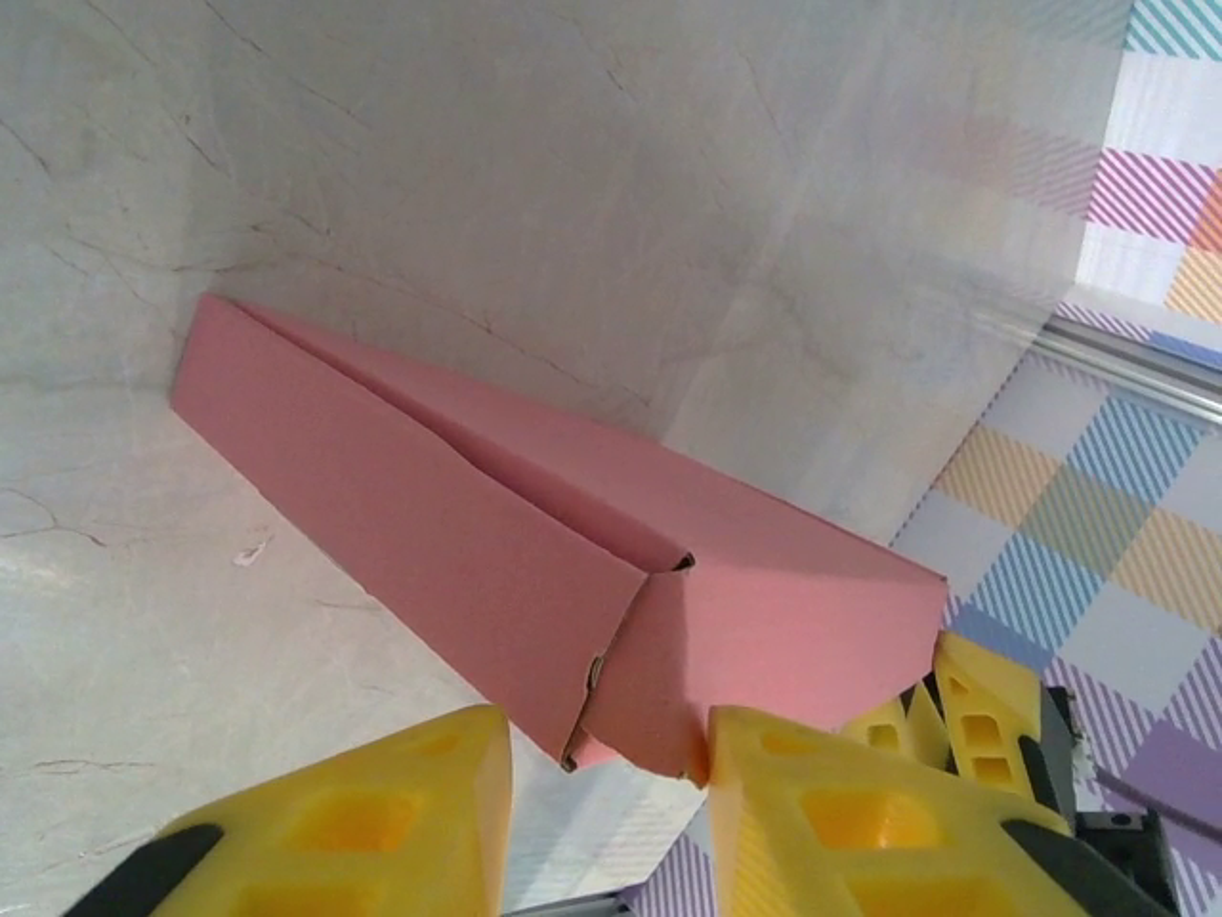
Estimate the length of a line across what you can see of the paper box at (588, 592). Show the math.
Real size ~ 16.4 cm
Edges: (171, 401), (852, 714)
Size in the image = sqrt((852 - 171)**2 + (714 - 401)**2) = 749 px
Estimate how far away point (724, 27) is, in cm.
23.4
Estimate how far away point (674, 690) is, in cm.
9.4
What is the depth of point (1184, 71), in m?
0.501
